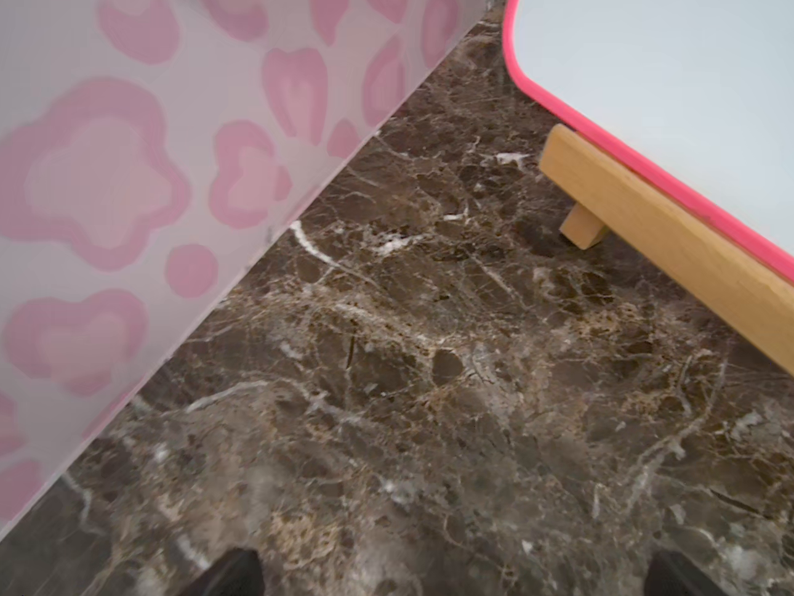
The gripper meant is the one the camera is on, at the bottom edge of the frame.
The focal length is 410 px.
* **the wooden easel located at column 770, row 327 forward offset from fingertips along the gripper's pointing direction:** 5.8 centimetres
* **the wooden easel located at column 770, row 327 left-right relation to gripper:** right
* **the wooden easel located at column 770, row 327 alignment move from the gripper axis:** right: 10.3 centimetres, then up: 3.1 centimetres
